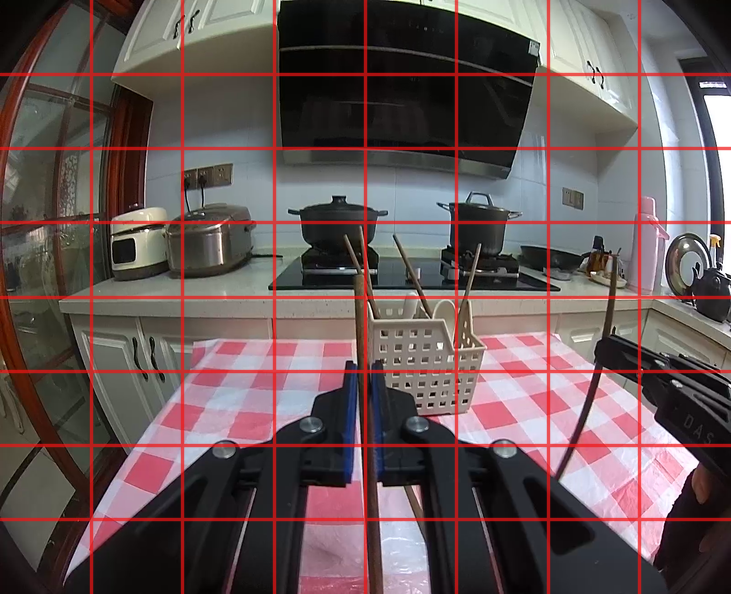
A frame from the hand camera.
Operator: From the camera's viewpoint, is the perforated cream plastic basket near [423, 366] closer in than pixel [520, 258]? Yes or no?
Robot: Yes
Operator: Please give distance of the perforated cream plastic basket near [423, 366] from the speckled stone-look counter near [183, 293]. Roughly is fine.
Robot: 593 mm
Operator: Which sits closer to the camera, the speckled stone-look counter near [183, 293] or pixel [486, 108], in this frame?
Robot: The speckled stone-look counter near [183, 293]
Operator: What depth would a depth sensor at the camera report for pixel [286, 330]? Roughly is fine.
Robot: 594 mm
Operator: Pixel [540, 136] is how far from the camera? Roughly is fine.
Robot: 1029 mm
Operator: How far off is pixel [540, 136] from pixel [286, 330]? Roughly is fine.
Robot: 1440 mm
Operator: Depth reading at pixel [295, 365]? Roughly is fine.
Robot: 497 mm
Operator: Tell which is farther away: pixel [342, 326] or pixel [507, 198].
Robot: Pixel [507, 198]
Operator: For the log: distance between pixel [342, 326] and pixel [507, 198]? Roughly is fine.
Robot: 1024 mm
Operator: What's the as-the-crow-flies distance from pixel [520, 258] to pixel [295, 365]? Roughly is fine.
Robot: 1135 mm
